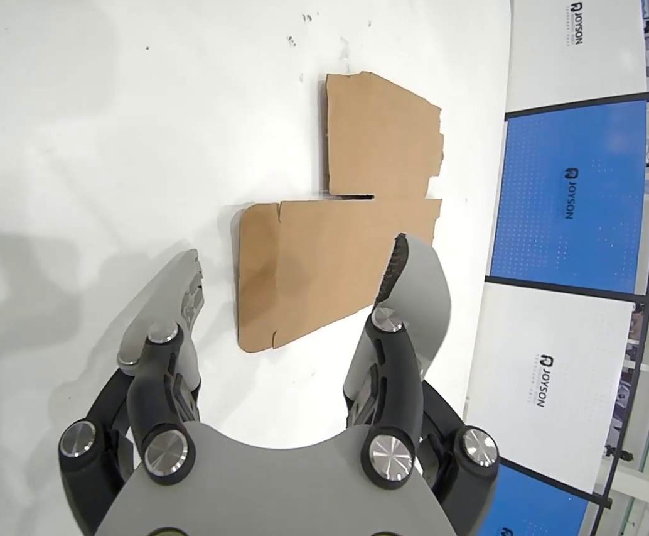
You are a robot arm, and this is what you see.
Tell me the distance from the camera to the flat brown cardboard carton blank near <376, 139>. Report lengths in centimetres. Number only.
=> 20.7
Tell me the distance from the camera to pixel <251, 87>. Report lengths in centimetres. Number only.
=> 13.5
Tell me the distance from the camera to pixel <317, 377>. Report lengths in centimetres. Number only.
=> 20.4
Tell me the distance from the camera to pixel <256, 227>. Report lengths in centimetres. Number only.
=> 14.6
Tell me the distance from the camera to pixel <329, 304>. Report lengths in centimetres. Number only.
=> 20.1
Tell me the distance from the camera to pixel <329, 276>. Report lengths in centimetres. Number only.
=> 19.7
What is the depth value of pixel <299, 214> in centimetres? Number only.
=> 16.7
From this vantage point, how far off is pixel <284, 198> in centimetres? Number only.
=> 16.1
